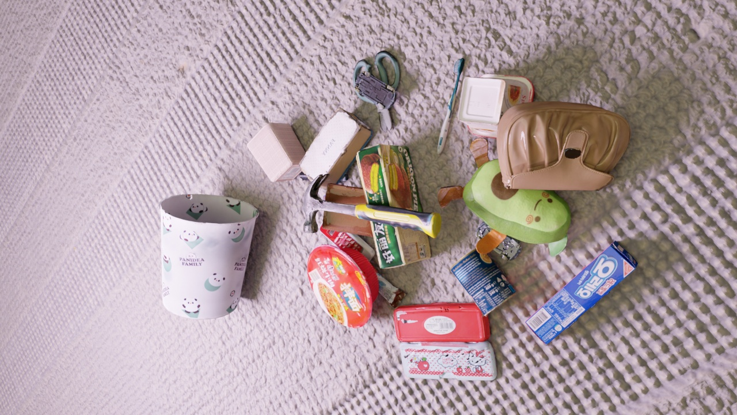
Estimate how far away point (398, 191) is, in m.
1.027
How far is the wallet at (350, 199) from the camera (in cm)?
111.8
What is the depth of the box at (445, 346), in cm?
106.3
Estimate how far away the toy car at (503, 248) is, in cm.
99.4
